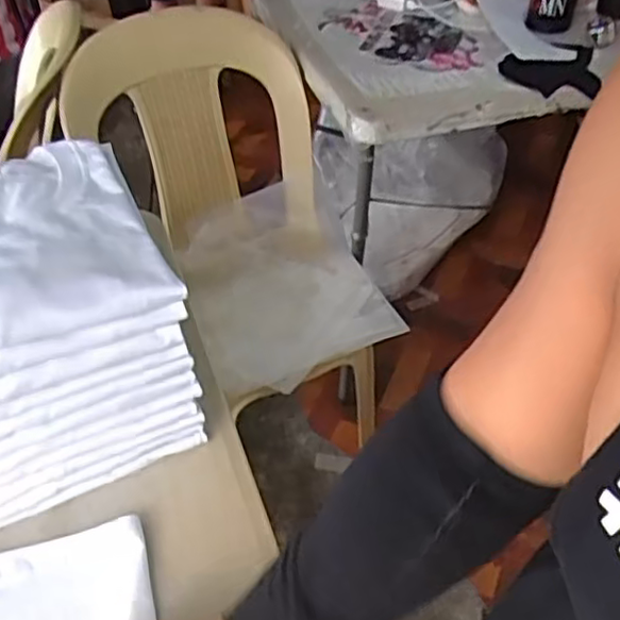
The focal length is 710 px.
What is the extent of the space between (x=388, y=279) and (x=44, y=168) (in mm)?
1416

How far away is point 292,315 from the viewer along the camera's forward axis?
1.25 m

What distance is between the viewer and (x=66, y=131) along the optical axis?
1.36 meters

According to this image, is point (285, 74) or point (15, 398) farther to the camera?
point (285, 74)

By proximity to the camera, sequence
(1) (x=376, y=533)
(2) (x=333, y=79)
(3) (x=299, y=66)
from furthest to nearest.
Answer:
(3) (x=299, y=66)
(2) (x=333, y=79)
(1) (x=376, y=533)

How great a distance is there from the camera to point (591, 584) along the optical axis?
216 millimetres

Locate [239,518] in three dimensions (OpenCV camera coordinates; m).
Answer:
(-0.062, 0.184, 0.612)

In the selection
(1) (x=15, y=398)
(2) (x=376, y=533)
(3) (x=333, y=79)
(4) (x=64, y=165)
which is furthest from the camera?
(3) (x=333, y=79)

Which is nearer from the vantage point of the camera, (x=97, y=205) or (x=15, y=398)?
(x=15, y=398)

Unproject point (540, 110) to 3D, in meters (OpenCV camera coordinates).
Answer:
(0.386, -0.333, 1.246)

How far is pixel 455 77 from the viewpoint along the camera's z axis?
126.5cm

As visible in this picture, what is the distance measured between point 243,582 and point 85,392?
20.3cm

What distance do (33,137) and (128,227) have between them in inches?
32.37

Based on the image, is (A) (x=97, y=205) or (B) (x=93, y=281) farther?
(A) (x=97, y=205)

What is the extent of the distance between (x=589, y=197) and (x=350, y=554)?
0.23m

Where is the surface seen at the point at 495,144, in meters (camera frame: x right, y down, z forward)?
(0.504, -0.449, 2.015)

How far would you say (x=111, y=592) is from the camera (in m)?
0.56

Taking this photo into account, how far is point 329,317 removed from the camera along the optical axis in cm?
125.9

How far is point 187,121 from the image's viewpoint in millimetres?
1364

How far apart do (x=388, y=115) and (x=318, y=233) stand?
34.6 centimetres

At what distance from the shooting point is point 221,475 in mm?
646

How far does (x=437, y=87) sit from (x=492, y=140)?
81.4 cm

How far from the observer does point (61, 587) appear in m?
0.56
